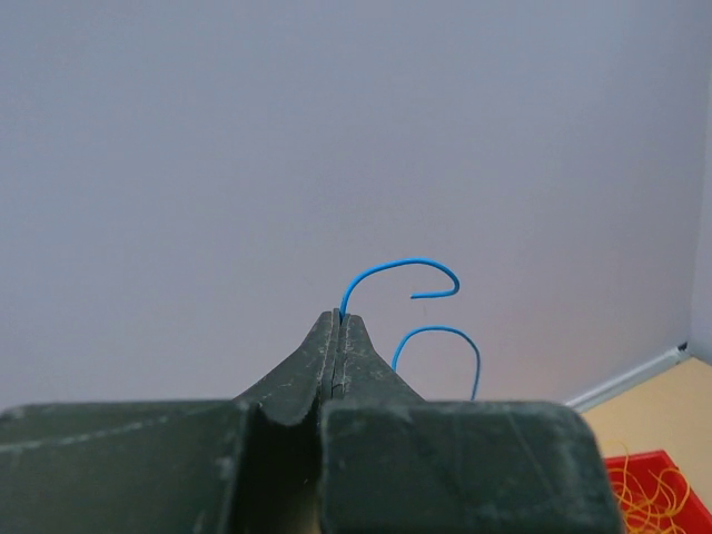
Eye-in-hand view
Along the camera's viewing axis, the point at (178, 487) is 1.2in out.
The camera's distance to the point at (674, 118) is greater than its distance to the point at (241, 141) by 7.0in.
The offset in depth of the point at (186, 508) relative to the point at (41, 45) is -14.3in.
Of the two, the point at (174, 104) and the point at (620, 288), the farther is the point at (620, 288).
